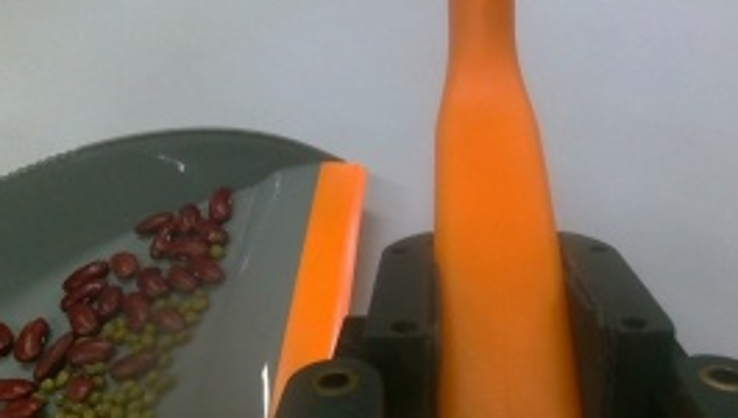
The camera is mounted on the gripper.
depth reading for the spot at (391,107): 29 cm.
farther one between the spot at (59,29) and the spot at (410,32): The spot at (59,29).
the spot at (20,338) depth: 22 cm.
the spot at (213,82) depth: 33 cm.
